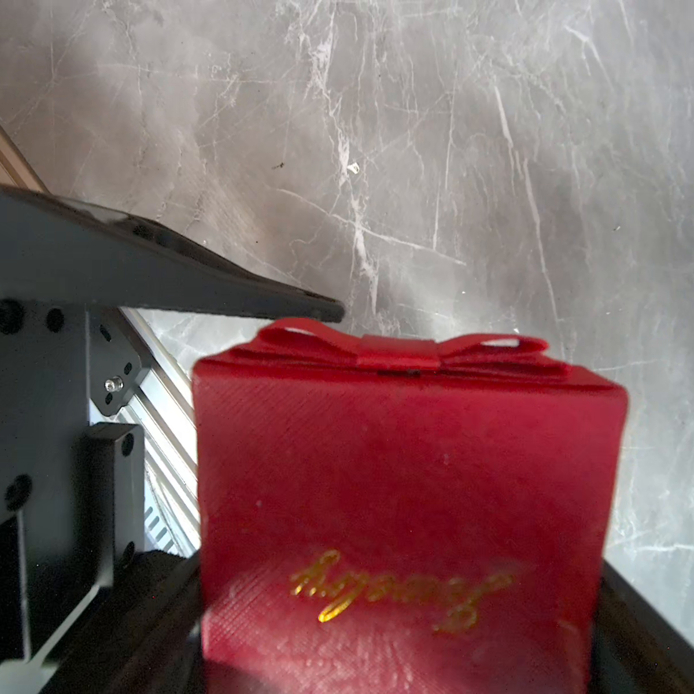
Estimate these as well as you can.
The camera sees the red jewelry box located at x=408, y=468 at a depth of 7.4 centimeters.
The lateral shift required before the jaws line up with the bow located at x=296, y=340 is 2.0 centimeters to the left.
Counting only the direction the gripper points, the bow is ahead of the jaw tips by 0.6 centimeters.
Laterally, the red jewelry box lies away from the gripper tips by 0.2 centimeters to the right.
